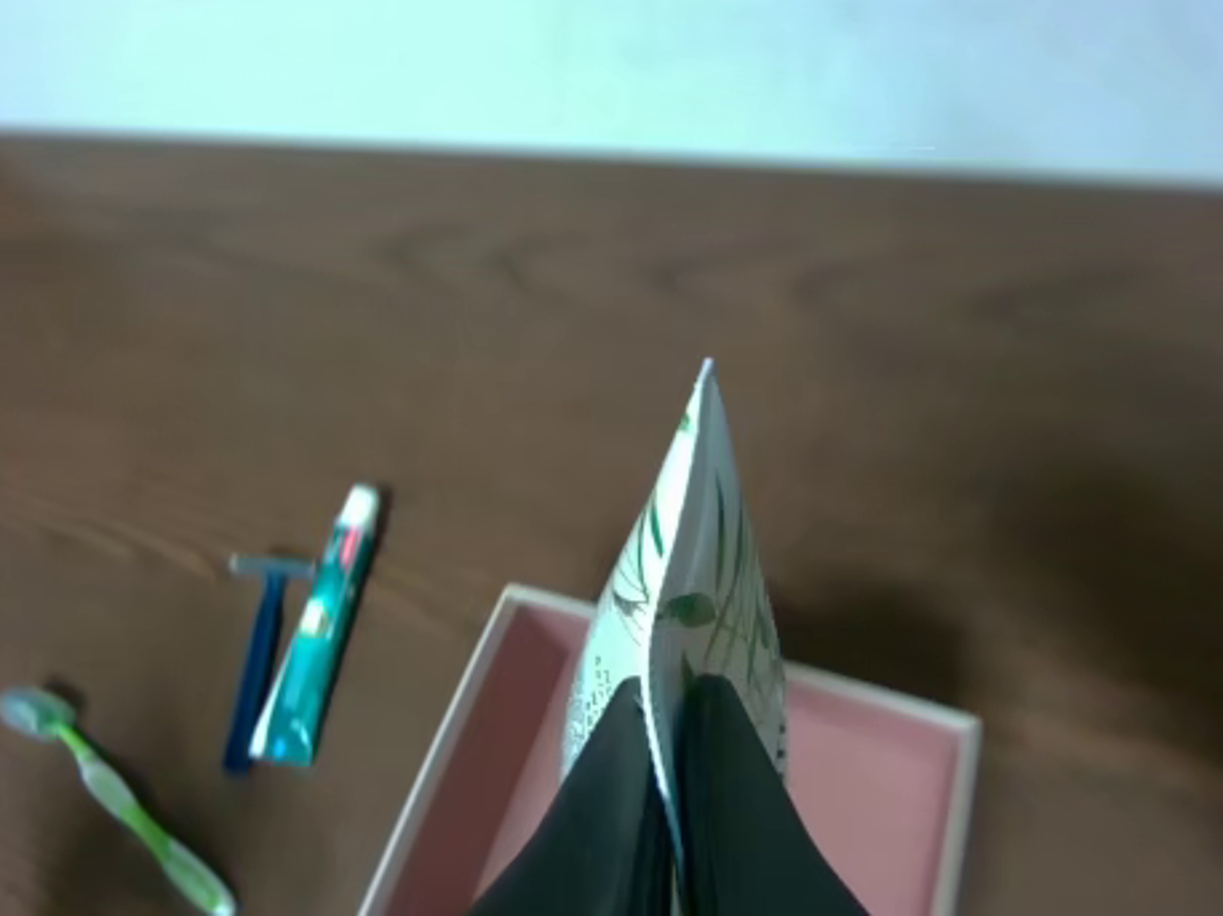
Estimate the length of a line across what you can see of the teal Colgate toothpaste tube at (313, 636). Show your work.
Real size ≈ 14.6 cm
Edges: (279, 761), (356, 486)
Size in pixels = √((356 - 279)² + (761 - 486)²) = 286 px
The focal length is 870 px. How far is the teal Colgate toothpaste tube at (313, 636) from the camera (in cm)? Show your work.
Distance from the camera = focal length × real size / size in pixels = 870 × 14.6 / 286 = 44.4 cm
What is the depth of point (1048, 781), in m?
0.368
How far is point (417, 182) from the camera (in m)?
0.631
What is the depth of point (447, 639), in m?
0.451
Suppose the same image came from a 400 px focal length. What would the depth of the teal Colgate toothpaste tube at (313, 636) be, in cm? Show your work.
Distance from the camera = focal length × real size / size in pixels = 400 × 14.6 / 286 = 20.4 cm
